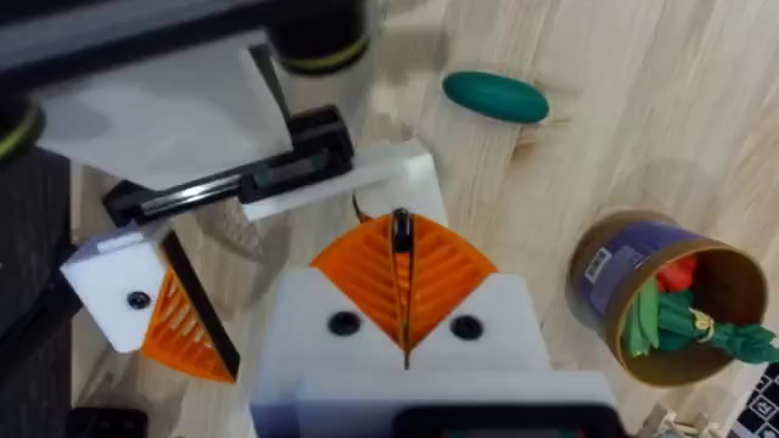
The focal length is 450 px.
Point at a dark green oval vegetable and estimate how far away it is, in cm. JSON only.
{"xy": [494, 94], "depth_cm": 35.0}
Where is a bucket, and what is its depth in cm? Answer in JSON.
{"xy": [609, 274], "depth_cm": 38.4}
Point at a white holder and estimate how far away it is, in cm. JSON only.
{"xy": [392, 180], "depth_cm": 20.3}
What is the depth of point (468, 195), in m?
0.409
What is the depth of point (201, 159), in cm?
15.4
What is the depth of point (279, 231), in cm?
39.5
